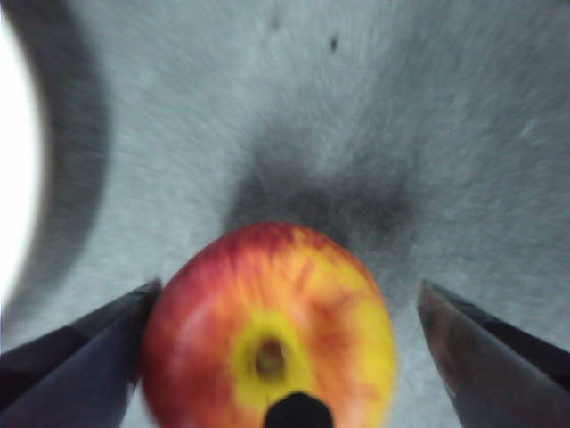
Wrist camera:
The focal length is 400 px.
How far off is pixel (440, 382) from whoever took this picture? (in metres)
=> About 0.158 metres
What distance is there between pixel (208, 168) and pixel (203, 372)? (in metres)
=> About 0.090 metres
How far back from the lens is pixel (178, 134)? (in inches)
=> About 6.4 inches
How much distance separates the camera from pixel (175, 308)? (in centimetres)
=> About 9.7 centimetres
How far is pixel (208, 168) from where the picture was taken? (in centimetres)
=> About 16.2 centimetres
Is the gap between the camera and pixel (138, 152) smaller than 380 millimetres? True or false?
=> True
